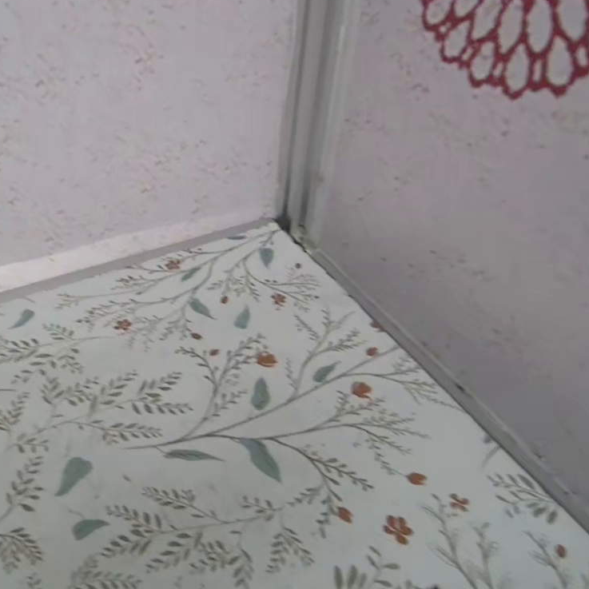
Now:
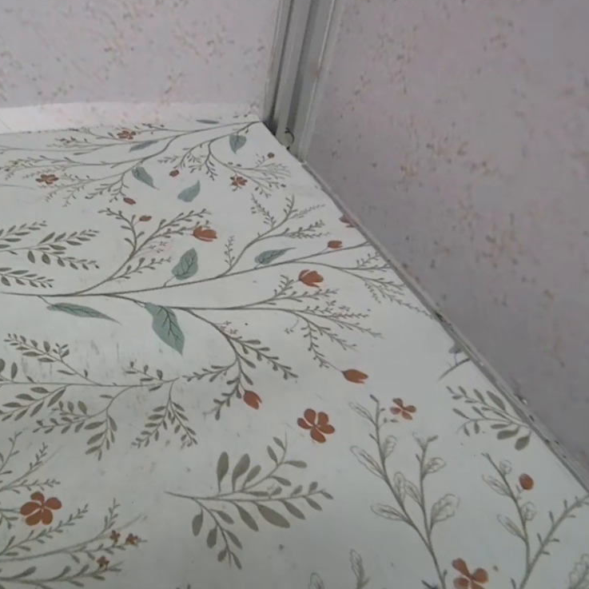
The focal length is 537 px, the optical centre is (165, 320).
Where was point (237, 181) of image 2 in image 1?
[278, 298]
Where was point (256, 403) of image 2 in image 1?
[349, 518]
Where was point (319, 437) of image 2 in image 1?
[402, 540]
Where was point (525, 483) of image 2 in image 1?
[560, 552]
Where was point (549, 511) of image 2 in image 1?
[581, 574]
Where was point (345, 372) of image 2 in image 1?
[408, 476]
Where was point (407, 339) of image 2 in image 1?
[448, 435]
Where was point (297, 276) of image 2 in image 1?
[350, 390]
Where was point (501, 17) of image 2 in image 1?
[481, 166]
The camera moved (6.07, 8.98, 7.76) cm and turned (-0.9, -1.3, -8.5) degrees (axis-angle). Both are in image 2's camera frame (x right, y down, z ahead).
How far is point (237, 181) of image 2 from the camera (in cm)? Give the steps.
Match in image 1: (278, 298)
Lens distortion: small, but non-square pixels can throw off triangulation
Estimated depth ~ 41.0 cm
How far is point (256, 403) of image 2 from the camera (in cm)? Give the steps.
Match in image 1: (349, 518)
Lens distortion: small, but non-square pixels can throw off triangulation
Estimated depth ~ 25.9 cm
